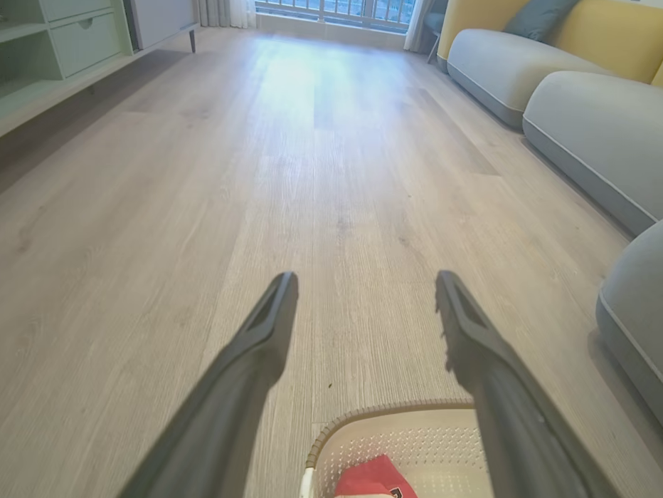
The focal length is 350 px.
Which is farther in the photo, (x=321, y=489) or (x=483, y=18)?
(x=483, y=18)

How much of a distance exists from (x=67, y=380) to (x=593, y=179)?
5.061ft

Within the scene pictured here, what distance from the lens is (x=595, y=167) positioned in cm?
113.2

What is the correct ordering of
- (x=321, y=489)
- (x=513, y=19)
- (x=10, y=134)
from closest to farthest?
(x=321, y=489) → (x=10, y=134) → (x=513, y=19)

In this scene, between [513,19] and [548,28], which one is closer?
[548,28]

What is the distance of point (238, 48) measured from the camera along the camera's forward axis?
253.2 cm

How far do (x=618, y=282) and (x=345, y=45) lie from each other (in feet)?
10.42

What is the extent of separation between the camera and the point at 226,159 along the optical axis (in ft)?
3.94

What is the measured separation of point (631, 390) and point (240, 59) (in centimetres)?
253.3

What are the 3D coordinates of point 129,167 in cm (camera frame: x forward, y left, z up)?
(110.7, 60.4, 24.4)

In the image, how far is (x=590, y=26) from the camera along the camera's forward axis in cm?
181.2

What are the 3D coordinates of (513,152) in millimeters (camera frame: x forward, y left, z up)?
(1492, -834, 443)

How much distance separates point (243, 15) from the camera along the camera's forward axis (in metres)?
3.08

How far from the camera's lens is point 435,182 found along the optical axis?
1.20 m

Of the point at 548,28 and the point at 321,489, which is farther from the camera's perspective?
the point at 548,28

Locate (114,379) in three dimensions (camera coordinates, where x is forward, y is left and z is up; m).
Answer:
(0.597, 0.345, -0.208)

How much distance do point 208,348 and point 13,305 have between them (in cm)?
37.9

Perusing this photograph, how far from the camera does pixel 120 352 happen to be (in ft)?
2.08

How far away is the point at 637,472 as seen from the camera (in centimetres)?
48.9

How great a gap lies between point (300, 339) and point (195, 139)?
3.095ft

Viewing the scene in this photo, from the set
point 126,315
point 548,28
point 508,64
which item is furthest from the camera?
point 548,28

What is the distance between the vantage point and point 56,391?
577 millimetres

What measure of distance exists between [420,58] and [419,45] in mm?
310
